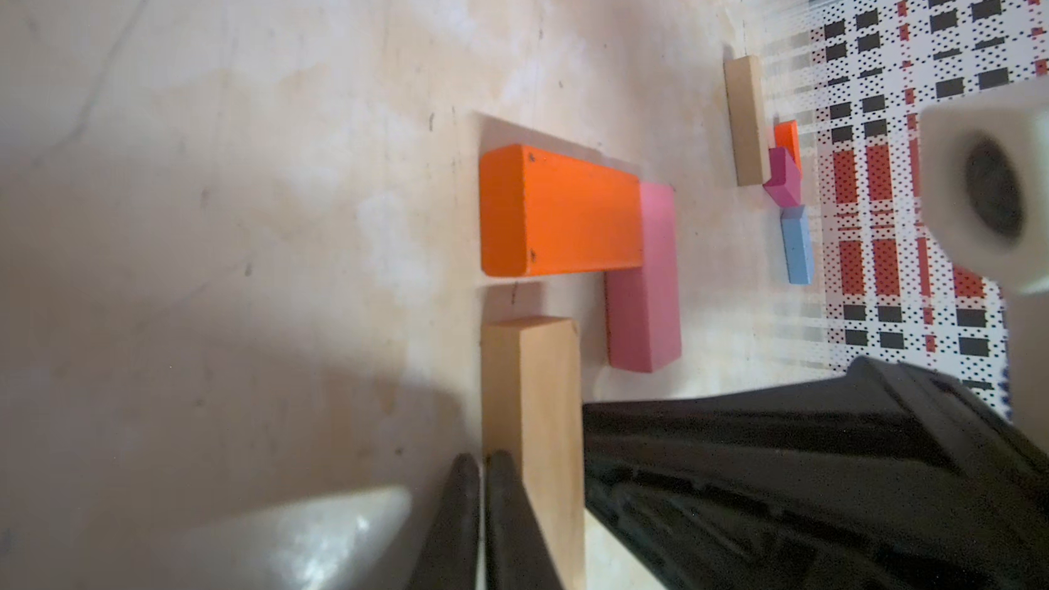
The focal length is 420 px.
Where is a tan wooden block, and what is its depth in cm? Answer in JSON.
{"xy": [742, 70], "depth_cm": 26.3}
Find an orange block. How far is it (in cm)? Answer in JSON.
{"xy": [562, 221], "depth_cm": 10.6}
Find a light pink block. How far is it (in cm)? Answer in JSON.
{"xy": [641, 290], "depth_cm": 14.0}
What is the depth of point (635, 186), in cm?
13.6
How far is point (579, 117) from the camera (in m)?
0.142
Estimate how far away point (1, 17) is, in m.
0.051
